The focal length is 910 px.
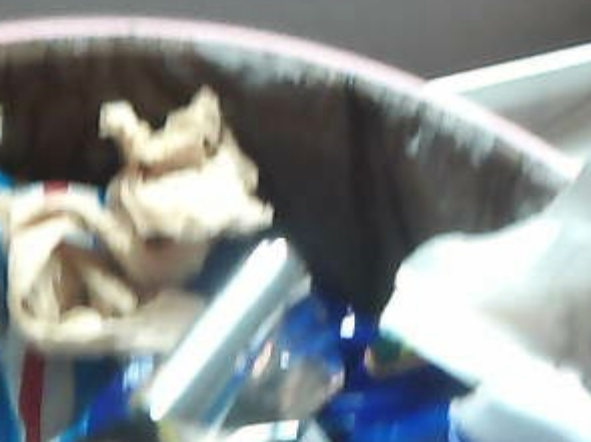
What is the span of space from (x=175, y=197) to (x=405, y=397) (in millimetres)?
78

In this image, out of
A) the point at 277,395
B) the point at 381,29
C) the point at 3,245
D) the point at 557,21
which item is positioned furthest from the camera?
the point at 557,21

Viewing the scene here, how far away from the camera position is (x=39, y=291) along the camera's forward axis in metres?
0.215

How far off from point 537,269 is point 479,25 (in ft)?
1.710

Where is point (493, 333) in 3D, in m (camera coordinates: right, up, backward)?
(0.042, -0.024, -0.201)

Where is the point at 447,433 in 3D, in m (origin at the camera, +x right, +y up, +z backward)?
(0.030, -0.043, -0.189)

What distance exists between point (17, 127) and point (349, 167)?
0.094 metres

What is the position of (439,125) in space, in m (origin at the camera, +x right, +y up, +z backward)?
(0.039, 0.026, -0.251)

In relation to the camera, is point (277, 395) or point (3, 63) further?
point (3, 63)

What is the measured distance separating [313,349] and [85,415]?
6.4 cm

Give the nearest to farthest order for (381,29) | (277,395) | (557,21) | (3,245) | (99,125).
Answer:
(277,395) < (3,245) < (99,125) < (381,29) < (557,21)

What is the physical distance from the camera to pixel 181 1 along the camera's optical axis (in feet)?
1.762

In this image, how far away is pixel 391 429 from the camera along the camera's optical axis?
0.197m

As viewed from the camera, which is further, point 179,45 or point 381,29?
point 381,29

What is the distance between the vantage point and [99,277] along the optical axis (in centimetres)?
23.2

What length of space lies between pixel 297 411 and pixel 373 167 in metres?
0.087

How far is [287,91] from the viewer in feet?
0.846

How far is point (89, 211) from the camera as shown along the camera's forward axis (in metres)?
0.231

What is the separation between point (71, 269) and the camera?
0.743ft

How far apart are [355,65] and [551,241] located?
0.272 feet

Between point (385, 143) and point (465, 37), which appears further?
point (465, 37)

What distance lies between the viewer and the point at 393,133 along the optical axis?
10.03 inches

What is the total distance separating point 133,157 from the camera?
0.788 feet
